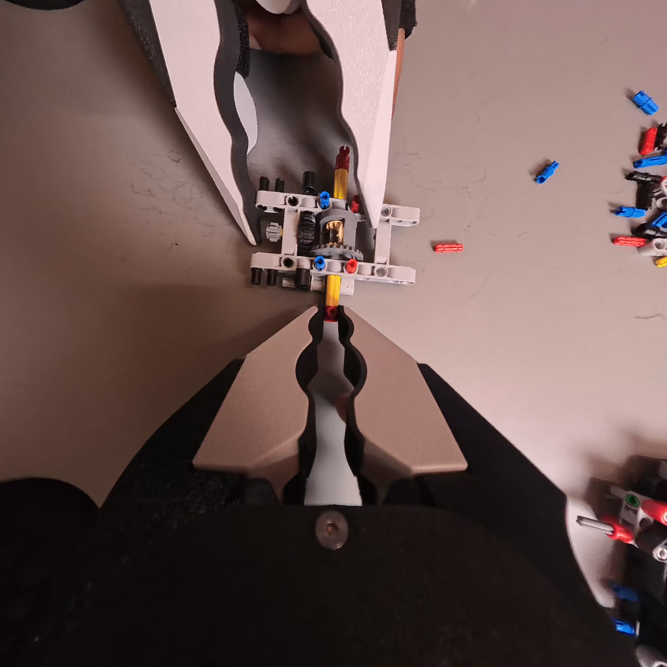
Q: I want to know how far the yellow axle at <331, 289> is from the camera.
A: About 144 mm from the camera.
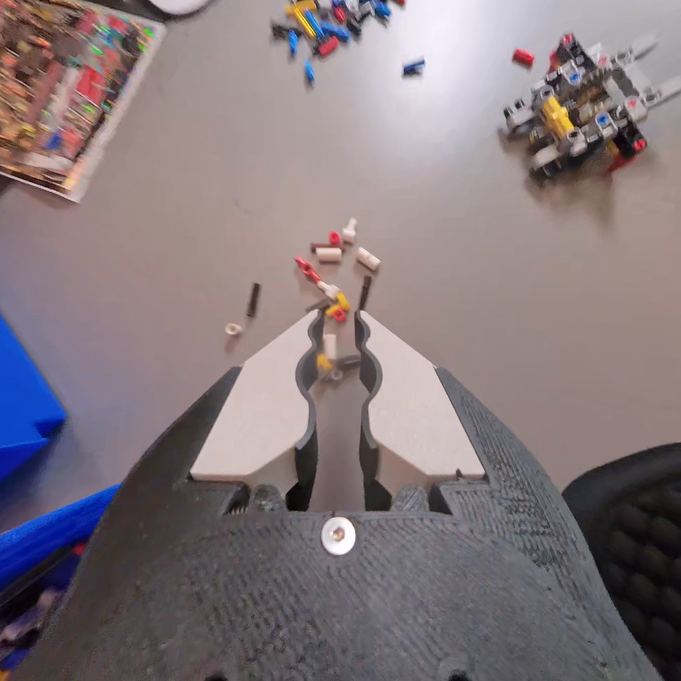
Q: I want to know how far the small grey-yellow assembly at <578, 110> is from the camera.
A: About 177 mm from the camera.
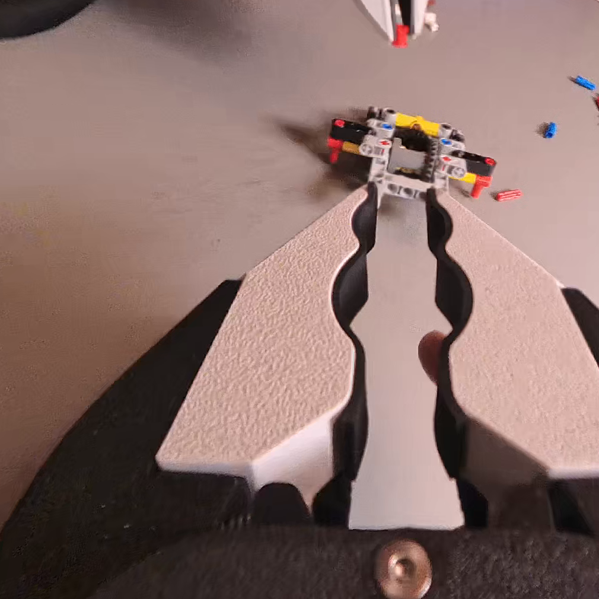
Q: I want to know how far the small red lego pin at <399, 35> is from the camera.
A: About 195 mm from the camera.
